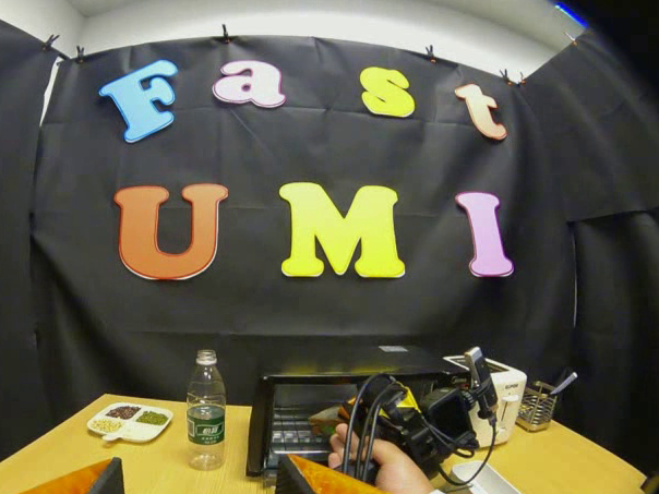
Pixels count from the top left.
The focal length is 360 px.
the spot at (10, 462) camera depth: 10 inches.
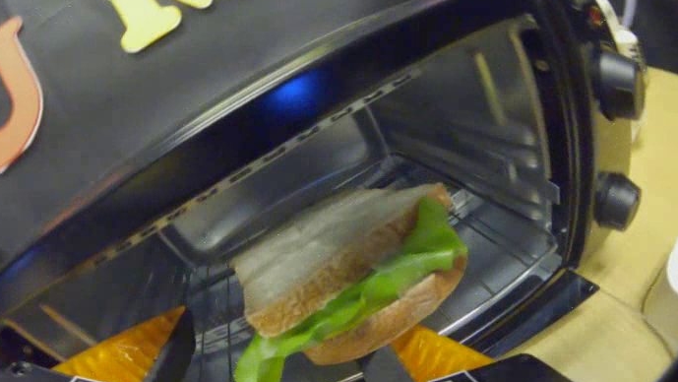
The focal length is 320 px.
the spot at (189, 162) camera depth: 3 inches.
